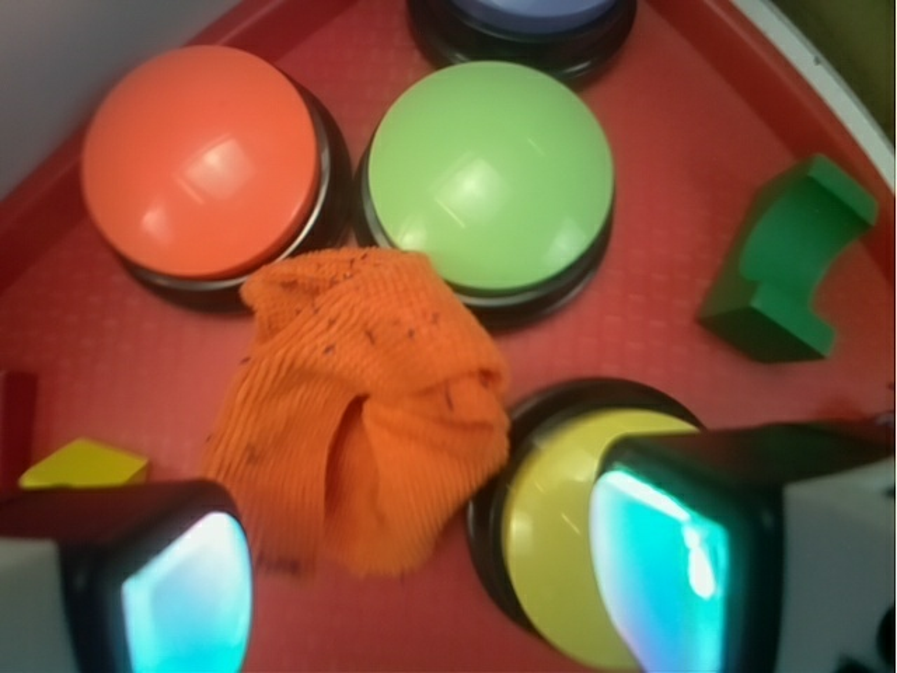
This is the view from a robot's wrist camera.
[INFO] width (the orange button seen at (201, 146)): 7.5 cm
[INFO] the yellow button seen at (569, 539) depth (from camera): 12.2 cm
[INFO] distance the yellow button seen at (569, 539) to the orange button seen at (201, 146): 14.9 cm
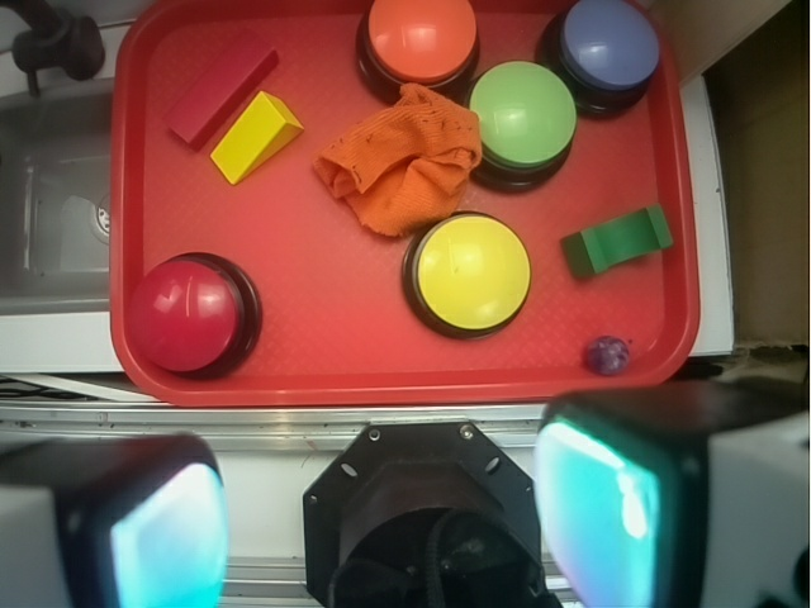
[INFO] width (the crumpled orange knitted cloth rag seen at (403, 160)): 9.7 cm
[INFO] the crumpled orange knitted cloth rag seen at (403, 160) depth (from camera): 28.2 cm
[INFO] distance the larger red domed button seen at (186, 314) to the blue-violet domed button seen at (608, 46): 33.0 cm
